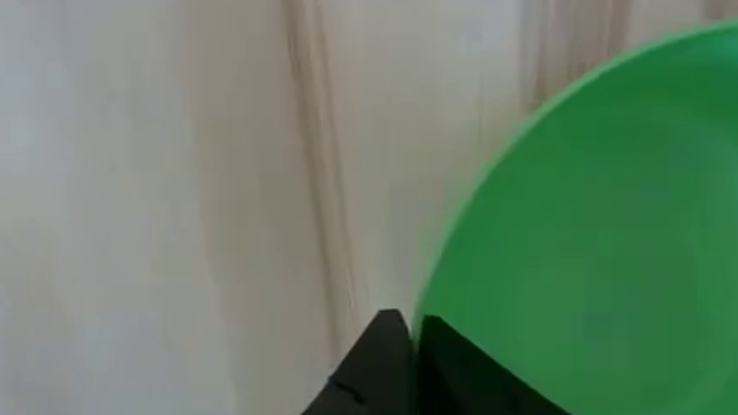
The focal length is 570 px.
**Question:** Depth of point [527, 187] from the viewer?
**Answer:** Approximately 147 millimetres.

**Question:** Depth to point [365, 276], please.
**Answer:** Approximately 157 millimetres.

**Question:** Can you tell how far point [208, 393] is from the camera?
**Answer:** Approximately 166 millimetres.

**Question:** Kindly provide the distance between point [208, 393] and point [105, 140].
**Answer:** Approximately 78 millimetres.

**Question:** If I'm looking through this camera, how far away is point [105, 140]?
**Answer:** Approximately 154 millimetres.

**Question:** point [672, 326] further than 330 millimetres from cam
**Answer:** Nope.

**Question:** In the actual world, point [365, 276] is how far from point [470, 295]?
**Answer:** Approximately 29 millimetres.

